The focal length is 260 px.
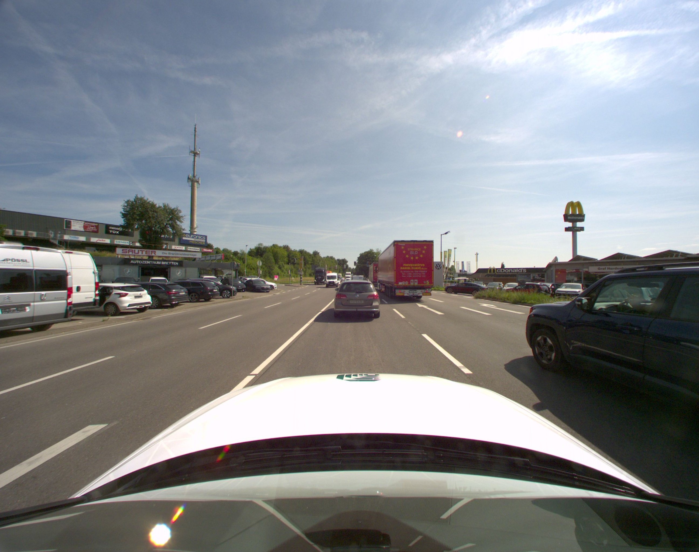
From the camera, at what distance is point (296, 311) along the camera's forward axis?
40.0 ft

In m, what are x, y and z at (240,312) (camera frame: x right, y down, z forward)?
(-5.48, 1.80, 12.54)

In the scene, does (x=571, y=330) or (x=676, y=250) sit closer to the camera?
(x=571, y=330)

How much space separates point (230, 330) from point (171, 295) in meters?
9.34

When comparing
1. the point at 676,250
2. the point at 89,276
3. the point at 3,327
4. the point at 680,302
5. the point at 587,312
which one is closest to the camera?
the point at 680,302

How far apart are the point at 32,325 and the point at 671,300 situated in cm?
1370

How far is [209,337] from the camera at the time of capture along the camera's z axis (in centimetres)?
712

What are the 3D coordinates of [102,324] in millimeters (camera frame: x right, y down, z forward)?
(-9043, 1791, 9388)

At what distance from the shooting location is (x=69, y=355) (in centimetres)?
556

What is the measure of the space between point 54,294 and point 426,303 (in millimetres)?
15478

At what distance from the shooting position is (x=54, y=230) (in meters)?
53.1

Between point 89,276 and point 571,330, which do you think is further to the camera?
point 89,276

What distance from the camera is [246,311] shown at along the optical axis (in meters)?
12.9

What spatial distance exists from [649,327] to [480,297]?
17.5m

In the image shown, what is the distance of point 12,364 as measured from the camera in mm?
5070

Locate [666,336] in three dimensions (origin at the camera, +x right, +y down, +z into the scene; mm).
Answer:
(3101, 609, 2599)

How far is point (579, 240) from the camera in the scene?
39.4 metres

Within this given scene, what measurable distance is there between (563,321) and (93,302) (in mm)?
15875

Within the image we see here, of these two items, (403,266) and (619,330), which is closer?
(619,330)

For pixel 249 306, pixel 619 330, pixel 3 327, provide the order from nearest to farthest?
1. pixel 619 330
2. pixel 3 327
3. pixel 249 306

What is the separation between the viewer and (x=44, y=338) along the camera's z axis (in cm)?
732

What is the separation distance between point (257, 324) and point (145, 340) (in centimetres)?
303

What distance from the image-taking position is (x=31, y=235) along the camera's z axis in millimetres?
50454
